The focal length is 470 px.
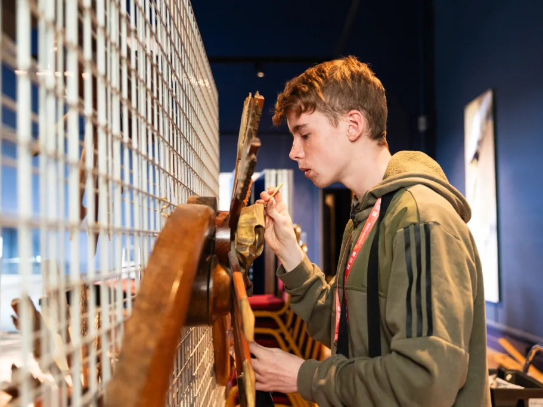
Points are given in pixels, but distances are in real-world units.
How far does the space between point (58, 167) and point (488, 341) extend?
13.1 ft

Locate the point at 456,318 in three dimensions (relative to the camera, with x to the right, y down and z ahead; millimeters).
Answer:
(279, 173, 696)

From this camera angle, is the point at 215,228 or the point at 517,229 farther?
the point at 517,229

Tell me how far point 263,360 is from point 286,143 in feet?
18.5

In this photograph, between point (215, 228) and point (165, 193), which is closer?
point (215, 228)

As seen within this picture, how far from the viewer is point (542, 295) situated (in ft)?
9.50

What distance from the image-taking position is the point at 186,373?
782 millimetres

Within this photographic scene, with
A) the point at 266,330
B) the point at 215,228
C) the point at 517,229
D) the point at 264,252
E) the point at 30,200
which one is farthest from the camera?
the point at 264,252

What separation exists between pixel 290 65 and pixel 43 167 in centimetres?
491

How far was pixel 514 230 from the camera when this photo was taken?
10.7 ft

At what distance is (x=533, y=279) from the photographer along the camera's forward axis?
3000mm

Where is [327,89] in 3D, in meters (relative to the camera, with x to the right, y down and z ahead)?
(0.12, -0.24, 0.97)

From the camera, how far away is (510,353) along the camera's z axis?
126 inches

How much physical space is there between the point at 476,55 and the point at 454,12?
0.69m

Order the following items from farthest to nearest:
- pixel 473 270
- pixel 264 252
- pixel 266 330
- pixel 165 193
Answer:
pixel 264 252
pixel 266 330
pixel 473 270
pixel 165 193

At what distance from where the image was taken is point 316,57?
470cm

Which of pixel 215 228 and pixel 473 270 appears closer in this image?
pixel 215 228

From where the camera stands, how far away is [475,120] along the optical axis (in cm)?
388

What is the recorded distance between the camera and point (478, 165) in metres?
3.81

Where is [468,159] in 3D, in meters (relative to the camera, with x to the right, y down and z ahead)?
(1.72, -0.39, 4.03)

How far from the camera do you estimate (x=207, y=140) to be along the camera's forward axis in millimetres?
1190

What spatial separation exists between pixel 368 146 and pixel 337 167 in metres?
0.09

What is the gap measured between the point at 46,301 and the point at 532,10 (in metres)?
3.53
